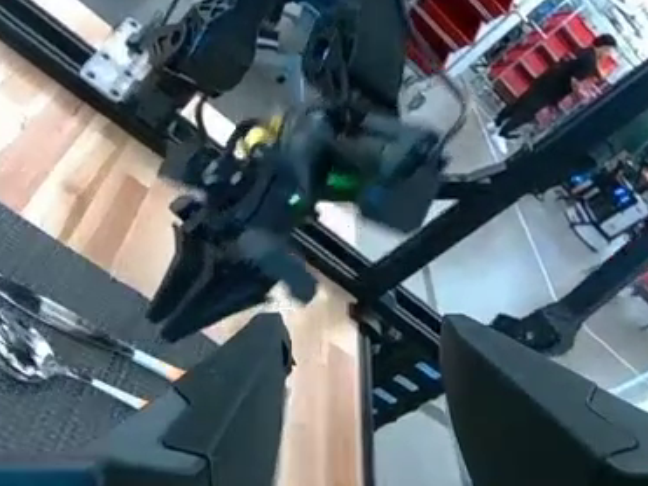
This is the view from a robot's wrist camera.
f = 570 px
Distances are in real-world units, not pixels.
Q1. Next, the distance between the point at (124, 180) and the point at (285, 303). No need to be exact. Tell me briefly.
A1. Estimated: 23 cm.

Q2. camera to the point at (124, 180) distance pls
No need to be exact. Tell me briefly.
A2. 58 cm.

Q3. I'd like to know the distance between the point at (275, 374) and the point at (463, 9). No need to be exact. Tell me briefly.
A3. About 442 cm.

Q4. I'd like the distance from the camera to the point at (344, 266). No need to be exact. Tell me briefly.
A4. Roughly 78 cm from the viewpoint.

Q5. So how far away from us is the point at (285, 303) in this picture? No need to be exact. Tell me briefly.
A5. 66 cm from the camera.

